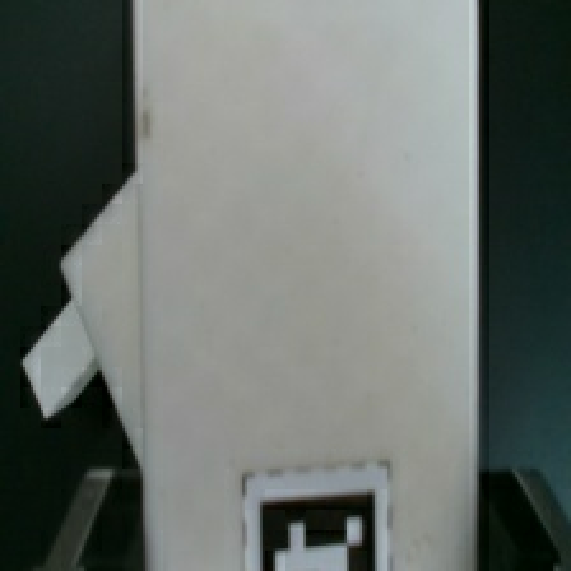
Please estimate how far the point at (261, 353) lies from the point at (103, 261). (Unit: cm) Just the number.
5.7
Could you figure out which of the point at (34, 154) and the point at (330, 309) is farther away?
point at (34, 154)
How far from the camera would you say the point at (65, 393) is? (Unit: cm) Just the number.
20.1
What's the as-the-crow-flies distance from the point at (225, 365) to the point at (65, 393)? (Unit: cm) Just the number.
17.3
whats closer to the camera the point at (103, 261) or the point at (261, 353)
point at (261, 353)
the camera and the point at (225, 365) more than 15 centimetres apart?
No.
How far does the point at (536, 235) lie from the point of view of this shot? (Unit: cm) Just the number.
22.8
